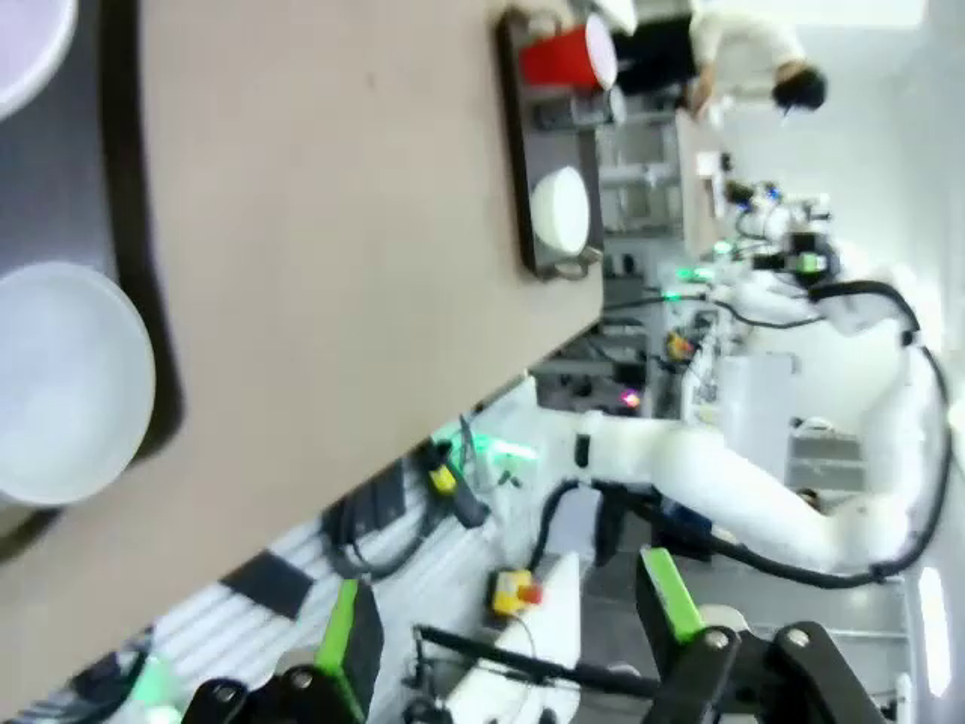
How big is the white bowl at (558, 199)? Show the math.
True span ~ 10.9 cm
Opposite edges: (560, 169), (560, 251)
Span in the image = 251 - 169 = 82 px
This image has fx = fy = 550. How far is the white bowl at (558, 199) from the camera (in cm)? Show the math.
Depth = focal length * true span / span in the image = 550 * 10.9 / 82 = 73.1 cm
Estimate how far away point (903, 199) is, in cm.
311.5
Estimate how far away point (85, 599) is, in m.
0.259
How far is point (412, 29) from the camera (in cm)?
48.1
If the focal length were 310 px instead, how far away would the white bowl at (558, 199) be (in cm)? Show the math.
Depth = focal length * true span / span in the image = 310 * 10.9 / 82 = 41.2 cm
